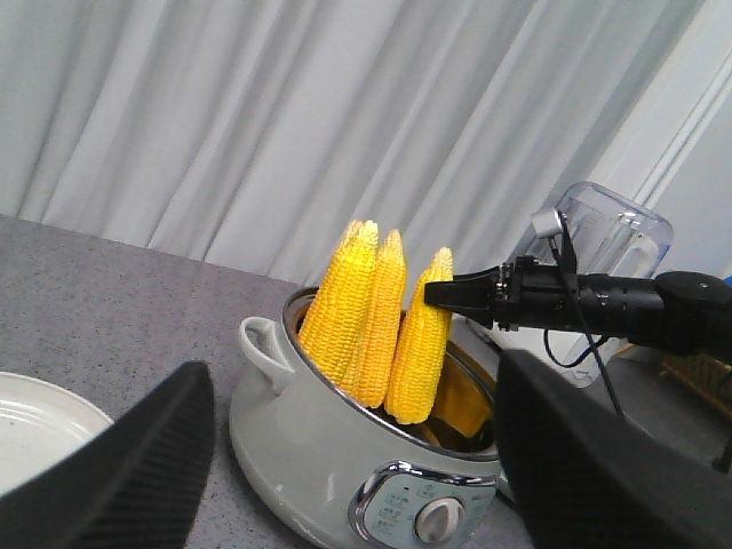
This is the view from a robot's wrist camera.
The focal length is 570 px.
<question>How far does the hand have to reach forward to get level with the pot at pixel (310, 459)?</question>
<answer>~236 millimetres.</answer>
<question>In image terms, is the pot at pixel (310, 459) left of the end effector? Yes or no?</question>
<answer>Yes.</answer>
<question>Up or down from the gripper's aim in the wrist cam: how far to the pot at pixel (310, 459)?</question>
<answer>Down by 227 millimetres.</answer>
